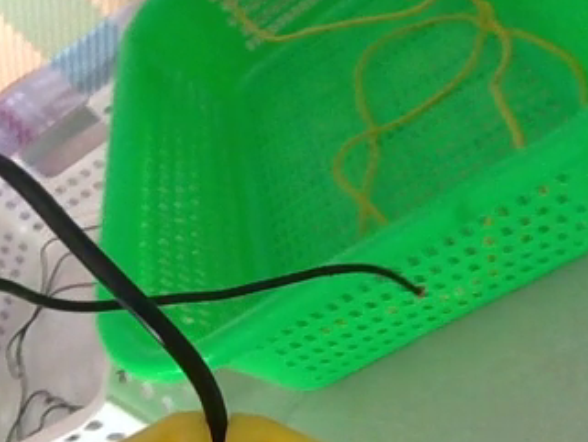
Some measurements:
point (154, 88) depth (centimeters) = 47.6
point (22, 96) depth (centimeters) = 72.4
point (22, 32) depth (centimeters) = 66.5
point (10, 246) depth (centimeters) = 58.5
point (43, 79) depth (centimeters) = 70.8
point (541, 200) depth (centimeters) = 26.9
